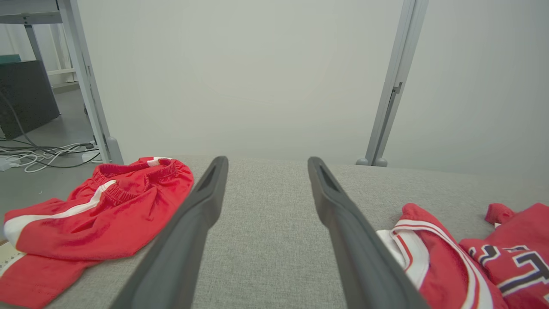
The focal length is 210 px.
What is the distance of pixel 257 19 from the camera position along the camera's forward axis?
1.891 ft

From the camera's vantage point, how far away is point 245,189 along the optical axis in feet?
1.096

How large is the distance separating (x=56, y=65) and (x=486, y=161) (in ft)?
13.350

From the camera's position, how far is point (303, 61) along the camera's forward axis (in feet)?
2.000

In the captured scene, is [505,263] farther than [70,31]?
No

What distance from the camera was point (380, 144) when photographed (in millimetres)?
708

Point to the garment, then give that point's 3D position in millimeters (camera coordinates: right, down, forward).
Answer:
(493, 258), at (192, 95, 174)

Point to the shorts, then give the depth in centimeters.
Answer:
(98, 210), 25.4 centimeters

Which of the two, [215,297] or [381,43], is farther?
[381,43]

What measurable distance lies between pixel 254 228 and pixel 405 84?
2.038 ft

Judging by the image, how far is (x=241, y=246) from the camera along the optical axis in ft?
0.772

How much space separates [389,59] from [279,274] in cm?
62.5

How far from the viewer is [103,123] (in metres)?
0.767

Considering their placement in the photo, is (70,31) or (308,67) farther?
(70,31)

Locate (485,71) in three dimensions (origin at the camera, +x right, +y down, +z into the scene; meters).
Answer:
(0.607, -0.224, 0.577)

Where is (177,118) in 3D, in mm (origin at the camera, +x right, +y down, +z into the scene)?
(-335, -108, 725)

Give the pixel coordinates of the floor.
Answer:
(37, 184)

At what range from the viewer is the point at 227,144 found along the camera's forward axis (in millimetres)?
749

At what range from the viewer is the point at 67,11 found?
2.189ft

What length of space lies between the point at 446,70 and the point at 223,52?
2.130 ft
